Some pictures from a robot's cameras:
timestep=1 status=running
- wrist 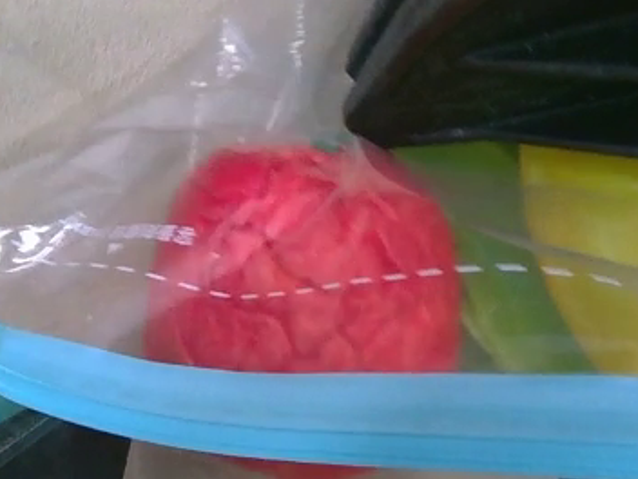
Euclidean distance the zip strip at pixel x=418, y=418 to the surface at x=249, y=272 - 1.8 inches
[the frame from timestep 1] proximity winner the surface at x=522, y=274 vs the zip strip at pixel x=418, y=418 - The zip strip at pixel x=418, y=418
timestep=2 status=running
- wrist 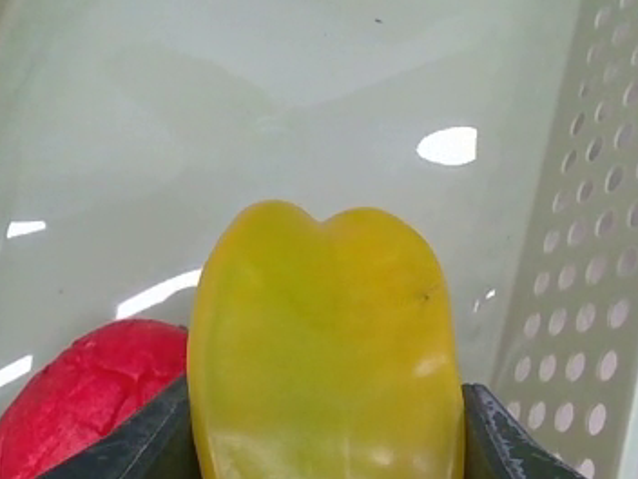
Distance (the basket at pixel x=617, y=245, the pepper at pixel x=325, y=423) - 5.3 inches
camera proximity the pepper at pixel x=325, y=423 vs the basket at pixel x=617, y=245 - The pepper
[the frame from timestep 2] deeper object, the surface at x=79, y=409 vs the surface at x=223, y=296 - The surface at x=79, y=409
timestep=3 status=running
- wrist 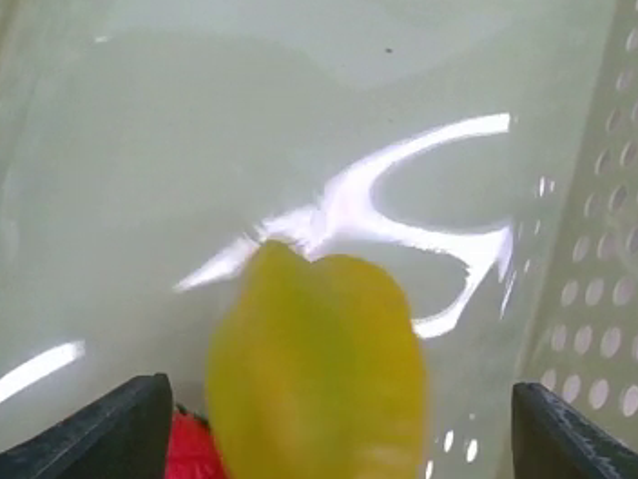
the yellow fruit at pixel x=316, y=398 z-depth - 6.4 inches
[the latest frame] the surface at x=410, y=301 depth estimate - 10.3 inches
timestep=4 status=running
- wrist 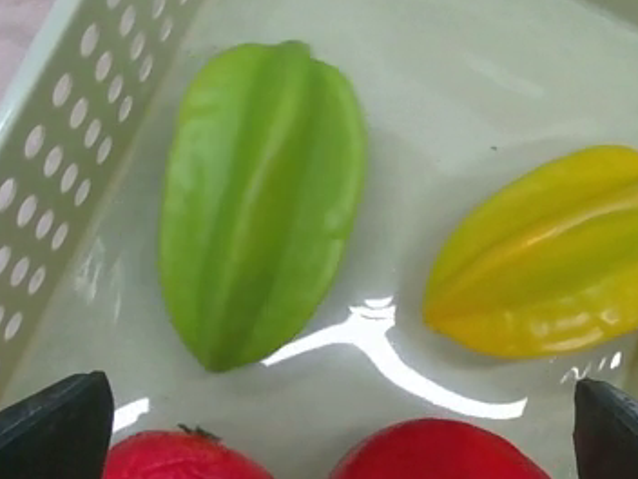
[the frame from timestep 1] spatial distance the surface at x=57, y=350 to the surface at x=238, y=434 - 1.4 inches
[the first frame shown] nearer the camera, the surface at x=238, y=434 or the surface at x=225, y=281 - The surface at x=238, y=434
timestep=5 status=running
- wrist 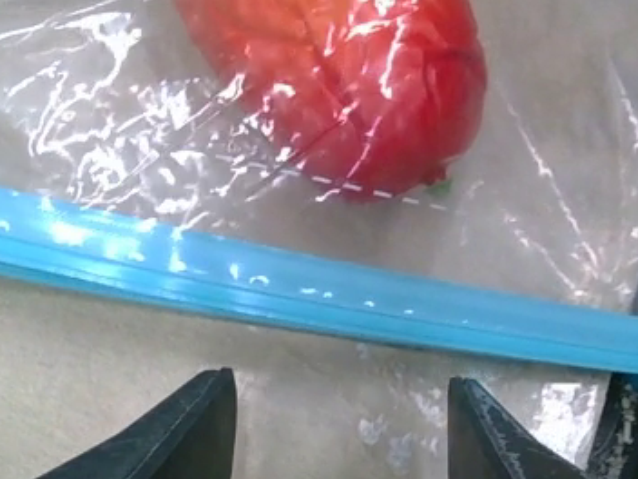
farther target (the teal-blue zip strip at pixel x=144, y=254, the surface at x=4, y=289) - The surface at x=4, y=289
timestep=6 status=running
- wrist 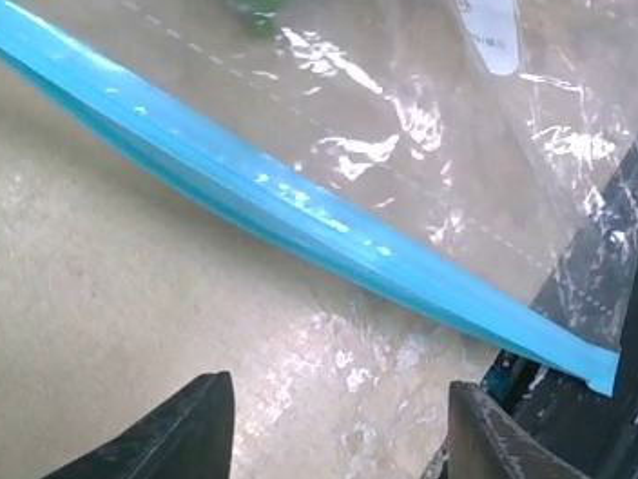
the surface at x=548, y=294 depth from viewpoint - 11.2 inches
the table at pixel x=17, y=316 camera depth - 8.5 inches
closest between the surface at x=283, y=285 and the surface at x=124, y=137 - The surface at x=124, y=137
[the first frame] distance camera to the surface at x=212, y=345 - 5.2 inches
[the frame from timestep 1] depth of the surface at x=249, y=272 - 5.2 inches
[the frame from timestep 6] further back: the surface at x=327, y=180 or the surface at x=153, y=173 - The surface at x=327, y=180
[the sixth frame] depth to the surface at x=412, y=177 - 10.7 inches
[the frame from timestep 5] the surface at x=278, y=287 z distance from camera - 5.3 inches
